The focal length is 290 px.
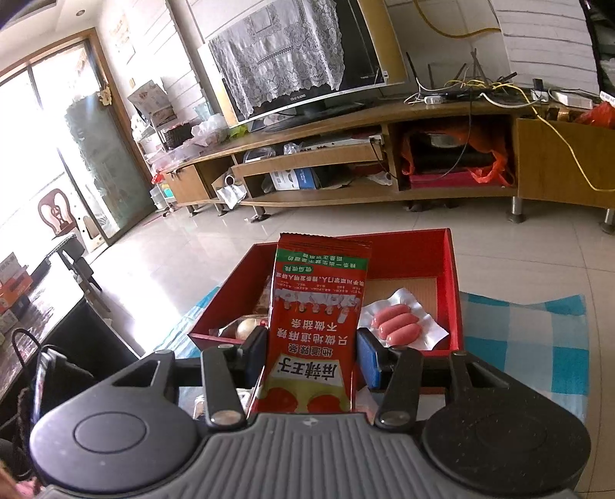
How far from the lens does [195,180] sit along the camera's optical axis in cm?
155.5

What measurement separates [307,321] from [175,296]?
114.3 cm

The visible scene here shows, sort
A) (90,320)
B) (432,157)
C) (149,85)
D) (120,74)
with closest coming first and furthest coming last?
1. (90,320)
2. (432,157)
3. (149,85)
4. (120,74)

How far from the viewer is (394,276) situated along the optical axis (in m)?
0.384

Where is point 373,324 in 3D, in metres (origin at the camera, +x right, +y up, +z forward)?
(0.068, -0.061, 0.297)

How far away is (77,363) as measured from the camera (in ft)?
1.133

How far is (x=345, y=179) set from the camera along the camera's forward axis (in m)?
1.114

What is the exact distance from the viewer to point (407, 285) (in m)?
0.366

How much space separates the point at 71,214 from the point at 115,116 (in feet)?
4.249

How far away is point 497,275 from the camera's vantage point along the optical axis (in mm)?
653

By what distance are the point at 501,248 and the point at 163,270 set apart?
1.509 metres

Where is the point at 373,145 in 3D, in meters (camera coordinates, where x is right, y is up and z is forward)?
(0.191, 0.368, 0.796)

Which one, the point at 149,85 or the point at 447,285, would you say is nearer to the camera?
the point at 447,285

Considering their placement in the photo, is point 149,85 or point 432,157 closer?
point 432,157

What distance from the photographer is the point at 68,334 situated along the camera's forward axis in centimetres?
33.9

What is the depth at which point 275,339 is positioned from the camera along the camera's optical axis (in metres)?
0.133

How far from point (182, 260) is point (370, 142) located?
42.31 inches

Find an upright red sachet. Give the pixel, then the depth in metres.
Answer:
(315,319), 0.134 metres
